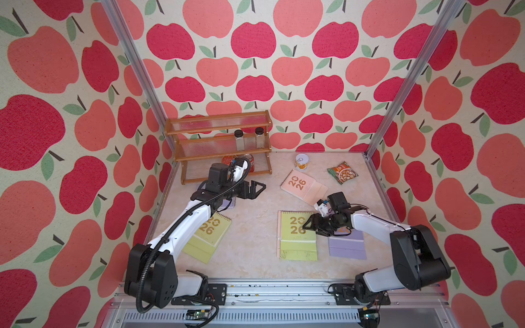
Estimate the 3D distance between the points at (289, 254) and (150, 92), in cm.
95.7
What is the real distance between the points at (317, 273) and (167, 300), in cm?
57.7
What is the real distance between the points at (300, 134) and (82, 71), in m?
0.953
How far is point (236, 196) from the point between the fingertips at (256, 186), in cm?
11.9
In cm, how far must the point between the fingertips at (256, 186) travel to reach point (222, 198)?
20.2
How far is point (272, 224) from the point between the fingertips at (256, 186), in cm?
23.7
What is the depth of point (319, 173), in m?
1.132
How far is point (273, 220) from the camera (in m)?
0.953
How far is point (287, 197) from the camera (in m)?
1.030
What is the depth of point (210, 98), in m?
0.999
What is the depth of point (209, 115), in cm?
106.3
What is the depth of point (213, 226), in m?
0.913
